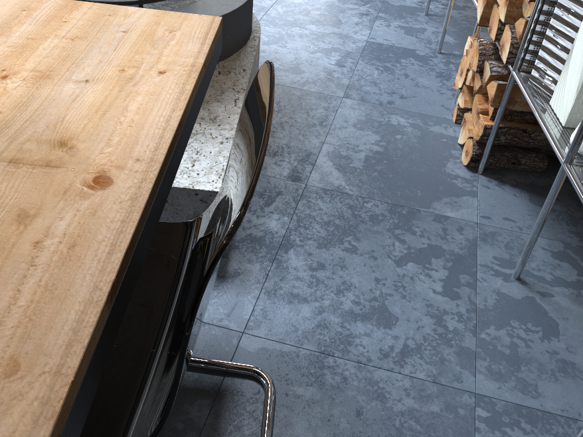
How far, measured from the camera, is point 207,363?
142 centimetres

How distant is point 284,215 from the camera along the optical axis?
6.31 ft

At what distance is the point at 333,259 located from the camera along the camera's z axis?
1.78 metres

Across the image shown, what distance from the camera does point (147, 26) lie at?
120cm

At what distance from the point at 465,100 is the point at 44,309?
212cm

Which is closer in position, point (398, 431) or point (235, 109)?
point (398, 431)

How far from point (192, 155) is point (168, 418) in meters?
0.74

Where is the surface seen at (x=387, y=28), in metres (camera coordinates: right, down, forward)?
(0.54, -1.07, 3.30)

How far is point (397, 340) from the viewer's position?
5.10ft

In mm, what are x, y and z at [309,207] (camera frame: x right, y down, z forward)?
(61, -37, 1967)

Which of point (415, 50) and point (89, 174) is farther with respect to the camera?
point (415, 50)

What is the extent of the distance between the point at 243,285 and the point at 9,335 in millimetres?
1089

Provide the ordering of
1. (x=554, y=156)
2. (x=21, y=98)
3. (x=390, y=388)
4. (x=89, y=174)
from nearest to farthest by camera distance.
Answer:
(x=89, y=174) < (x=21, y=98) < (x=390, y=388) < (x=554, y=156)

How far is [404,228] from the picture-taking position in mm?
1925

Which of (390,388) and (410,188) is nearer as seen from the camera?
(390,388)

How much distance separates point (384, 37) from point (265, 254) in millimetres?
1892

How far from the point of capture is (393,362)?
1.50 meters

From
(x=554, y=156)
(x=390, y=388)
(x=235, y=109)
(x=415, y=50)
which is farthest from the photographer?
(x=415, y=50)

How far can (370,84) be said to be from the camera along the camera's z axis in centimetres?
273

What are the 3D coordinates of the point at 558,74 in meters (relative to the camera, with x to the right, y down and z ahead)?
(0.81, -0.44, 1.77)

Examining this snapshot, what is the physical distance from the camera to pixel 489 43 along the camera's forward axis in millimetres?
2203

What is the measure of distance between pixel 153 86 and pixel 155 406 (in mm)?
522

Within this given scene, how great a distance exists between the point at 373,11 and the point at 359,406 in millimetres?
2714
